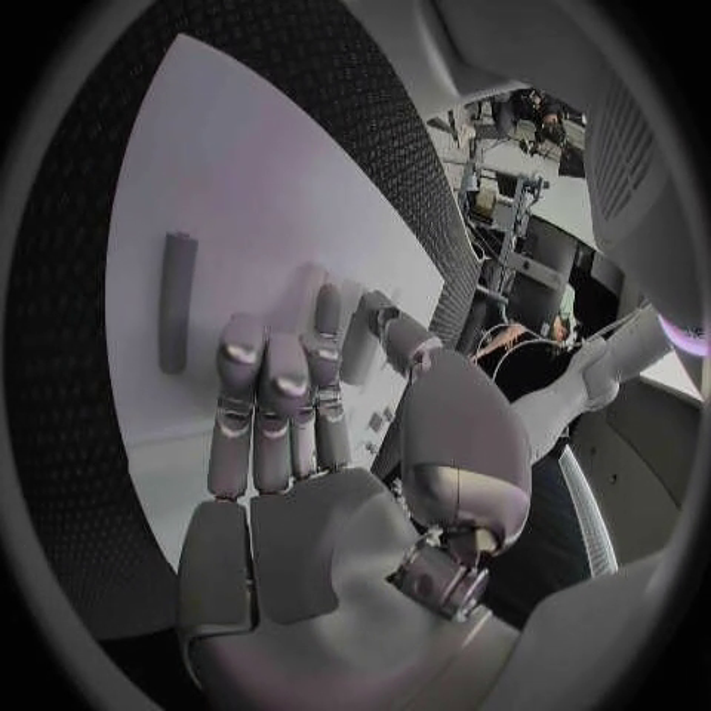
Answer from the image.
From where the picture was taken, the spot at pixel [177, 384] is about 9 centimeters away.
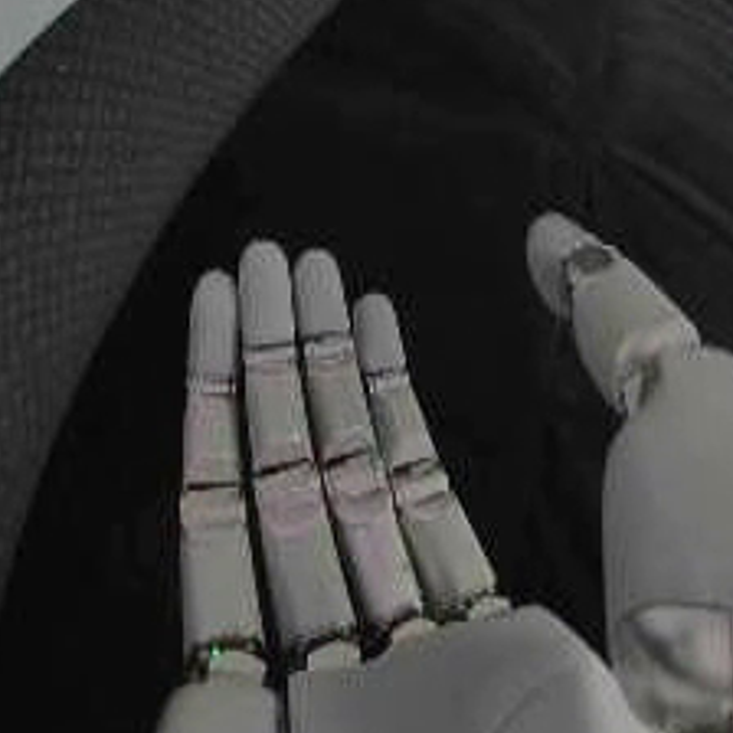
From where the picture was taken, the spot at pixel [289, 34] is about 32 centimeters away.
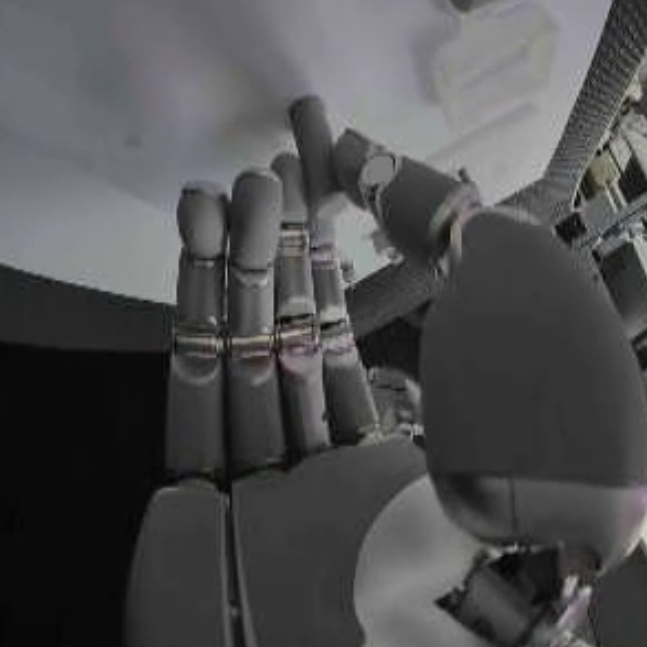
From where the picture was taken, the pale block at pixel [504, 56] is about 11 centimeters away.
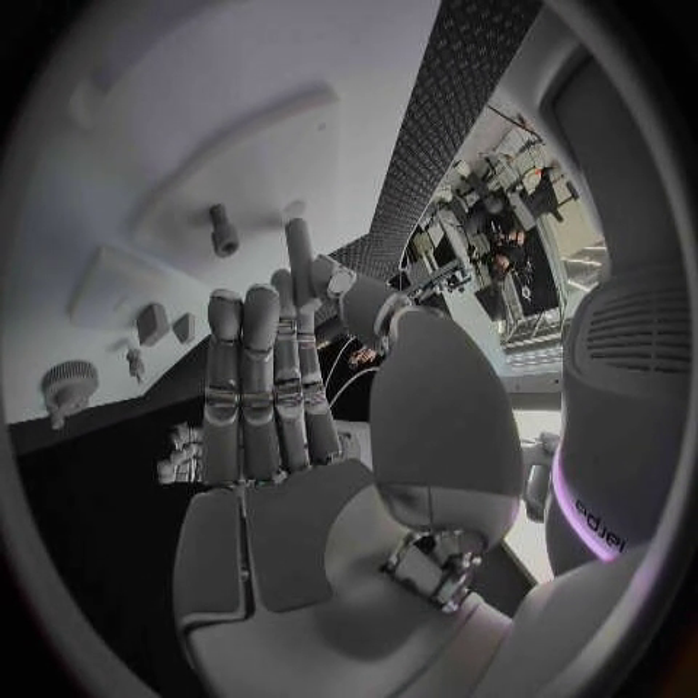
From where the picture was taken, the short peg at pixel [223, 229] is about 8 centimeters away.
